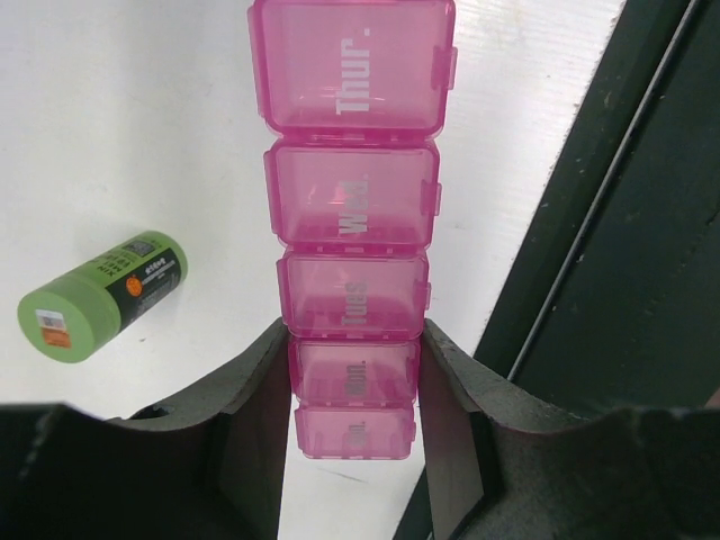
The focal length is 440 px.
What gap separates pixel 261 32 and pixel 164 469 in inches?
3.48

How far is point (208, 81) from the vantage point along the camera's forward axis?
0.934ft

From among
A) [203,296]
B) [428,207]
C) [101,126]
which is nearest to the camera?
[428,207]

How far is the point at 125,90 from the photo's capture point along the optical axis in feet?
0.974

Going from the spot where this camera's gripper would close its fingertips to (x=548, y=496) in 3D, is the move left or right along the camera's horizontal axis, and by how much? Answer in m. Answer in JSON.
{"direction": "right", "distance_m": 0.023}

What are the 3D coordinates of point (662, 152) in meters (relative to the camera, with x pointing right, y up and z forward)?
(0.174, 0.072, 0.253)

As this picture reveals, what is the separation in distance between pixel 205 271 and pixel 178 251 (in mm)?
25

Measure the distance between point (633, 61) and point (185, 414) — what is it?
0.285 metres

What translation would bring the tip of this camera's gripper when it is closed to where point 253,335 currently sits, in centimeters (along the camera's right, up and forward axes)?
(-8.8, -3.1, 21.3)

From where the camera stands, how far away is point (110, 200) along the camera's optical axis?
33.4 centimetres

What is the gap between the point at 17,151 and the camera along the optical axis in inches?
13.01

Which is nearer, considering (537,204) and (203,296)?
(537,204)

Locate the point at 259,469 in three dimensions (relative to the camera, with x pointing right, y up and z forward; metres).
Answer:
(-0.022, -0.041, 0.092)

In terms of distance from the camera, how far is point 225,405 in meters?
0.078

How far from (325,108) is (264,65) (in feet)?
0.053

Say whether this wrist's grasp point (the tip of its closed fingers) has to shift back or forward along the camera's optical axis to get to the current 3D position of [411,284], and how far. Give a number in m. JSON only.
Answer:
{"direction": "back", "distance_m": 0.028}

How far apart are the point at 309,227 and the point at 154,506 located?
0.244ft

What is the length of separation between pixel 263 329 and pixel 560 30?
285 mm

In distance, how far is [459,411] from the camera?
81 millimetres

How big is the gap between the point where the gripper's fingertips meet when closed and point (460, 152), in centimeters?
17.0

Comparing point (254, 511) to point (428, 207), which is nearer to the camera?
point (254, 511)

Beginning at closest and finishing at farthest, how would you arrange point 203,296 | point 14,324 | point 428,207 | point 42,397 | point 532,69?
1. point 428,207
2. point 532,69
3. point 203,296
4. point 14,324
5. point 42,397

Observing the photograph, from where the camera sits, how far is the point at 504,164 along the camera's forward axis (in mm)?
275

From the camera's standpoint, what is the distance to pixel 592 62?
0.244m

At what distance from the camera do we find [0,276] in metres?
0.385

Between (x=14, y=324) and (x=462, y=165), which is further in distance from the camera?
(x=14, y=324)

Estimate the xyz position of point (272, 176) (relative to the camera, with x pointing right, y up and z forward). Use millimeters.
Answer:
(-23, 25, 110)
